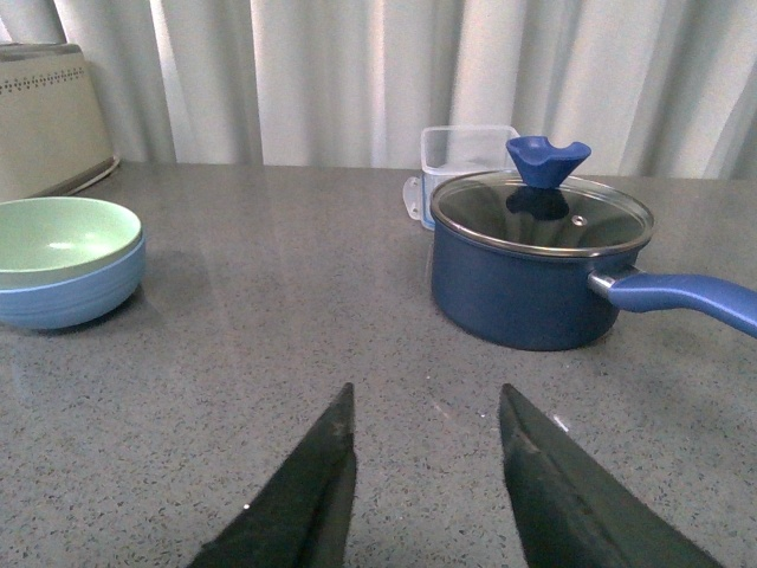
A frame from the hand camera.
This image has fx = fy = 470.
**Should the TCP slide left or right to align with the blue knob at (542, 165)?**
Right, that's it.

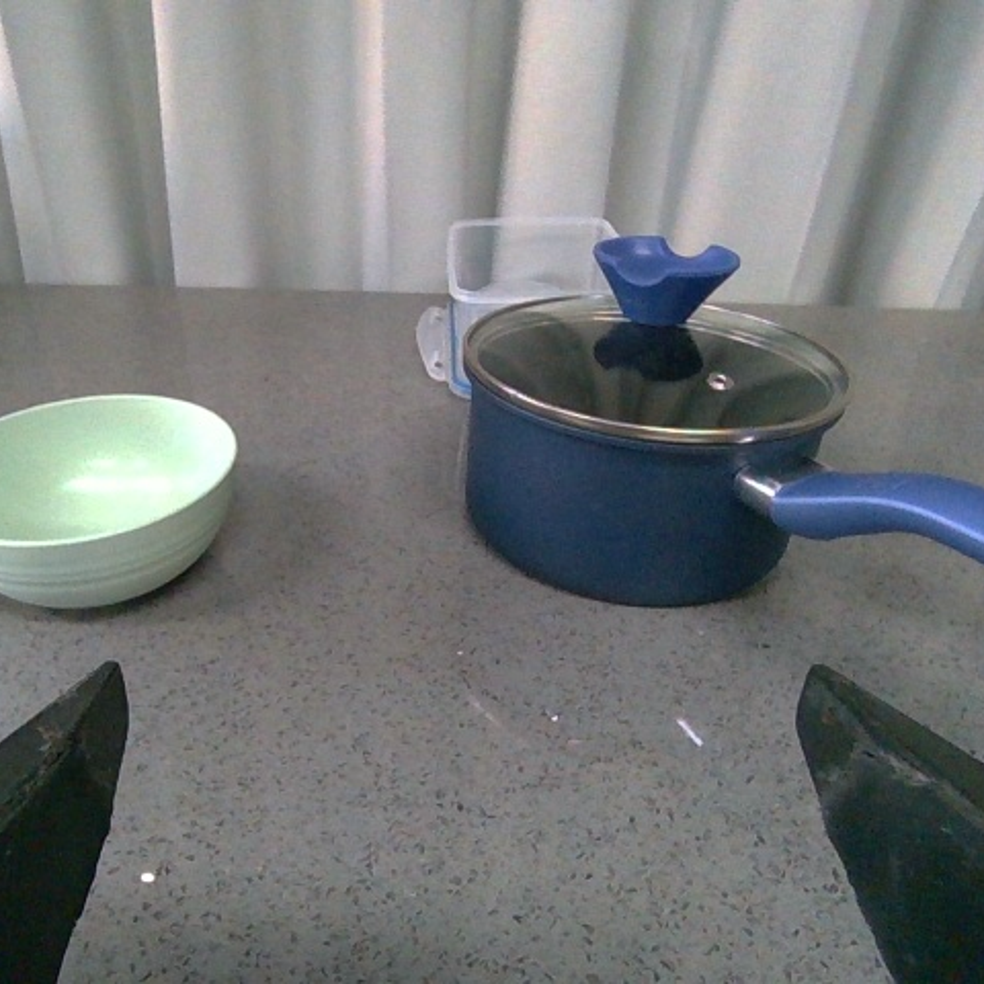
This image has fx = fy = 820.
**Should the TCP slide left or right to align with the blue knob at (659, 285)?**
Right, that's it.

